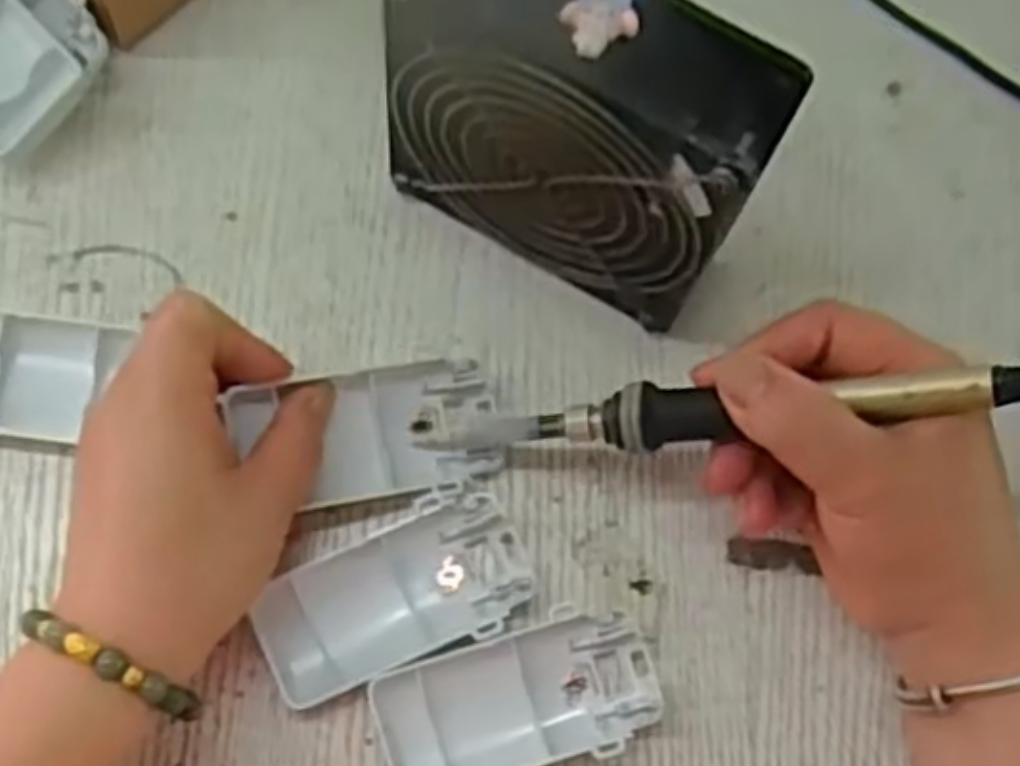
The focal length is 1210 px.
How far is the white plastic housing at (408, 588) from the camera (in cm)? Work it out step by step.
Endpoints: (261, 649), (515, 541)
Real size ≈ 9.5 cm
Size in the image = √((515 - 261)² + (649 - 541)²) = 276 px
Depth = focal length · real size / size in the image = 1210 · 9.5 / 276 = 41.6 cm
